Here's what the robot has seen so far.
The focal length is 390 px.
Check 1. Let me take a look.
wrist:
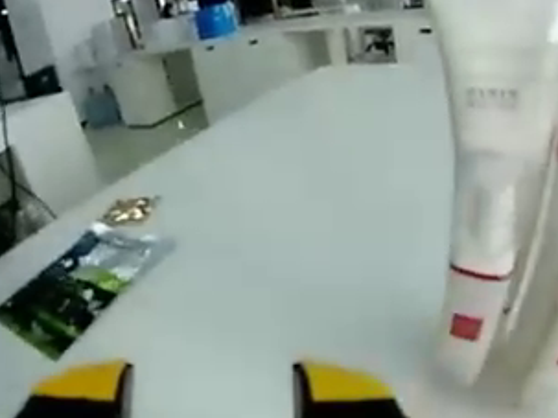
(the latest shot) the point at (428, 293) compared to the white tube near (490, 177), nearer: the white tube near (490, 177)
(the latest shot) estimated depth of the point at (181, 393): 8 inches
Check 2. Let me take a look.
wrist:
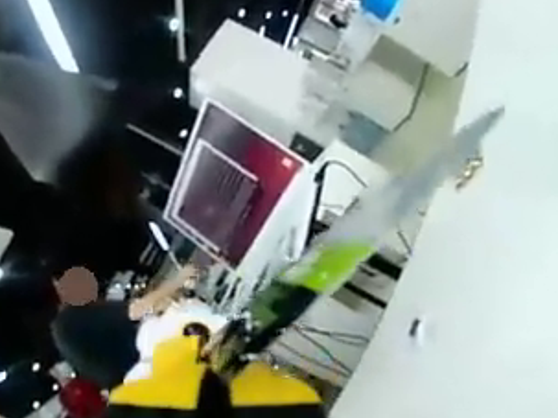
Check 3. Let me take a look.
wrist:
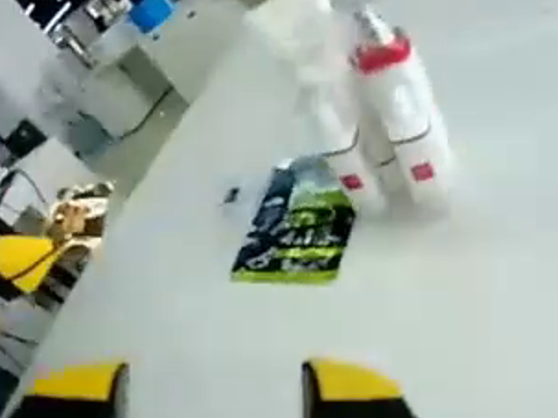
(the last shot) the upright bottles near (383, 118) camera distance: 9 inches
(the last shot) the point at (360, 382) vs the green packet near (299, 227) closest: the point at (360, 382)
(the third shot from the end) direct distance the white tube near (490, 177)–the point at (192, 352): 8 inches
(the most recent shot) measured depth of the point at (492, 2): 17 inches
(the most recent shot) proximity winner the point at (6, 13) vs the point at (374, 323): the point at (374, 323)
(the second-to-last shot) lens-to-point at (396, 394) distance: 16 inches
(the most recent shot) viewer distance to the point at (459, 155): 12 inches
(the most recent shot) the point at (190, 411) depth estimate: 11 inches
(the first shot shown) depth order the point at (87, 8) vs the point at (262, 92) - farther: the point at (87, 8)
